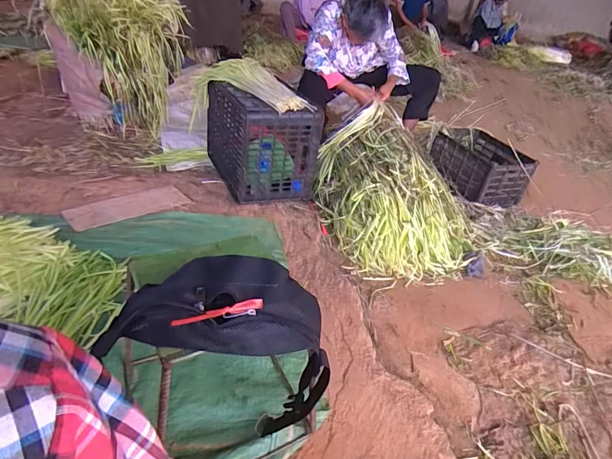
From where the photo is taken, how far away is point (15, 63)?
6.593 feet

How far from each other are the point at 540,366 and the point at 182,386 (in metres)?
0.872

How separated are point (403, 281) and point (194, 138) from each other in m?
1.100

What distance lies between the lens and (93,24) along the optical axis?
1318 mm

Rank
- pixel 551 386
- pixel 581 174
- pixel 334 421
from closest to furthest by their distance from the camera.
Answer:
pixel 334 421 < pixel 551 386 < pixel 581 174

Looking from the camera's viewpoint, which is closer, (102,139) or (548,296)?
(548,296)

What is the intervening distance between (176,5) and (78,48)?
0.389m

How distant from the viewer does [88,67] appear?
4.776 ft

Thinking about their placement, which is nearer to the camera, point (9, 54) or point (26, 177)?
point (26, 177)

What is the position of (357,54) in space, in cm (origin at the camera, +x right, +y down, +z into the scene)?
(22.8, -77.6, 169.5)

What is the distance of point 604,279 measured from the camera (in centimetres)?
127.9

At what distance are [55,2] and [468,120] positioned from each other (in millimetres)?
1720

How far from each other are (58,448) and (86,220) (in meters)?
1.126

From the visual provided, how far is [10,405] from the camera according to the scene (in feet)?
0.434

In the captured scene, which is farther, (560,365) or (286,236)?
(286,236)

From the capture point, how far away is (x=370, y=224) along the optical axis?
1.238 m

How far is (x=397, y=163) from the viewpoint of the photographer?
4.262ft

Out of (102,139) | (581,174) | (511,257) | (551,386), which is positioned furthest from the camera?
(581,174)

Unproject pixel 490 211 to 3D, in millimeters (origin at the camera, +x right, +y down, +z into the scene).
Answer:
(734, -70, 1521)

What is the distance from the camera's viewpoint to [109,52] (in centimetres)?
140.0

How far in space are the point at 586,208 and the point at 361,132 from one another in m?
1.111

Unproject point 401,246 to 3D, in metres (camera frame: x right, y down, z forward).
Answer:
(0.301, 0.054, 1.213)

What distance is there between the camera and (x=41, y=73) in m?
2.012
